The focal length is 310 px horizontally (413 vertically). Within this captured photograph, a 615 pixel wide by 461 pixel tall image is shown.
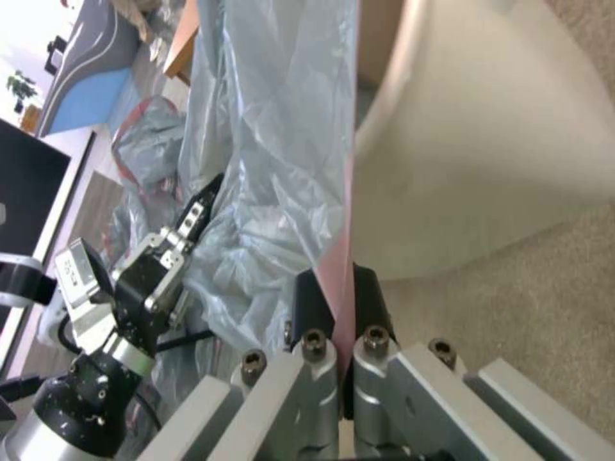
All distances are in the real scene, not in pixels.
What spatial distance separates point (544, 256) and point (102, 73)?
529.2 cm

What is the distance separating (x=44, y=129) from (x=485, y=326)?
5.479 meters

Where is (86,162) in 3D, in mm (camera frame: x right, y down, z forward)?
(-3403, -783, 4738)

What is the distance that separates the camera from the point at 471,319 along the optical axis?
483 mm

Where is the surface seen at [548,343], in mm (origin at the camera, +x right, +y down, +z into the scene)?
(314, 110, 406)

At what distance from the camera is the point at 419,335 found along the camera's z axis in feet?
1.734

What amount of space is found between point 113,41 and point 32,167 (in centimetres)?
164.3

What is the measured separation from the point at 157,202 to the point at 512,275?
0.932m

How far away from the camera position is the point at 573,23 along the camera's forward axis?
51.6 cm

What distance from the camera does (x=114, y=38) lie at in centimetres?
419.7

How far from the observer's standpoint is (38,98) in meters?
4.130

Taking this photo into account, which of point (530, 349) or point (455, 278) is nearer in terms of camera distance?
point (530, 349)

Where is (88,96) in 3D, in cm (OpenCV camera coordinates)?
(-310.7, -142.5, 436.2)

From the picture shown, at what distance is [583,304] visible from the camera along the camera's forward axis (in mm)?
393

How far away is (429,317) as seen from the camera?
52.7 centimetres

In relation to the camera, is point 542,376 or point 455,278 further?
point 455,278

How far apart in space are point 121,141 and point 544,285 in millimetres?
1001

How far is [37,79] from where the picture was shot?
13.459 feet

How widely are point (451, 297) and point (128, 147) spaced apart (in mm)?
890

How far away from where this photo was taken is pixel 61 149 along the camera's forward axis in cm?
453.7
